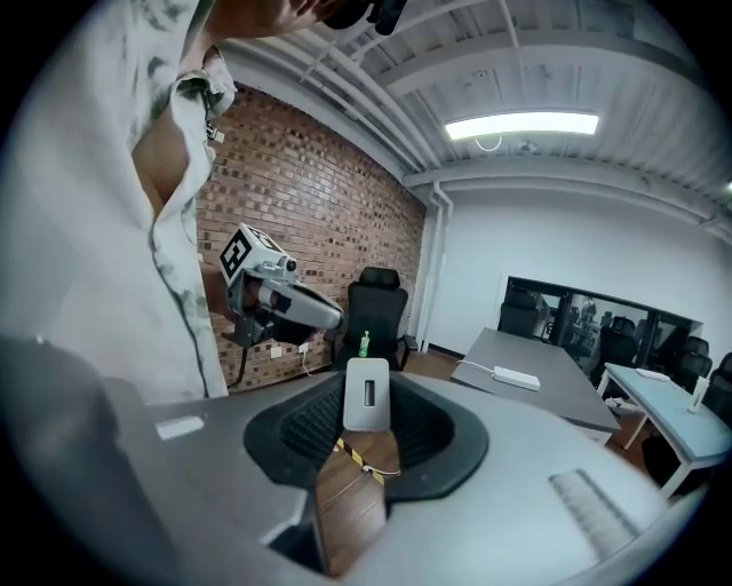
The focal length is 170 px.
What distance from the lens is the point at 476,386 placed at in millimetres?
566

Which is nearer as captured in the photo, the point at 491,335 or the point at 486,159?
the point at 491,335

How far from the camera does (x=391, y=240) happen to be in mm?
2042

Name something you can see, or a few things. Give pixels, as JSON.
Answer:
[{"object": "small white charger", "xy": [368, 393]}]

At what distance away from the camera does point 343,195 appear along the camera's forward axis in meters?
1.421

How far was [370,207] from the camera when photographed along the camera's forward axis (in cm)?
168.3

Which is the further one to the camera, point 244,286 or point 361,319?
point 361,319

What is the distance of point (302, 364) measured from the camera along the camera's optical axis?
1.413m

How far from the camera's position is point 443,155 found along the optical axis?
74.16 inches

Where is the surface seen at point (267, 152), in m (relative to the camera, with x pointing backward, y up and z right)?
(-0.885, 0.932, -0.680)

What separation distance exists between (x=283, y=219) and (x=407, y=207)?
5.532ft

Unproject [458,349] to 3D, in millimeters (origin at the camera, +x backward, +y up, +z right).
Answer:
(-2210, -828, 1269)

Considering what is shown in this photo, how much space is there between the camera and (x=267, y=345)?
116.0 centimetres

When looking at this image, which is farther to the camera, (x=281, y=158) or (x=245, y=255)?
(x=281, y=158)

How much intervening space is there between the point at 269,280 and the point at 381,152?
6.824ft

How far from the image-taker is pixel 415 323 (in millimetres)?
2692

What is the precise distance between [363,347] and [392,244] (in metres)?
1.310

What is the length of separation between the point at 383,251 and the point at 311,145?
1.268 m
